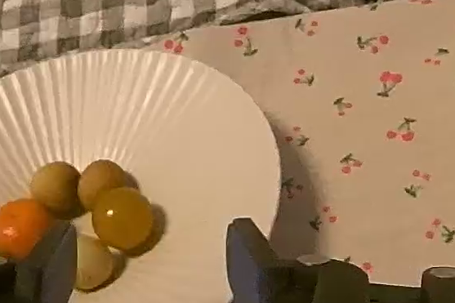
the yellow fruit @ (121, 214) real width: 2.8 cm
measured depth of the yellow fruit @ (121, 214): 26.6 cm
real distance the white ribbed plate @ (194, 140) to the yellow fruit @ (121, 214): 5.6 cm
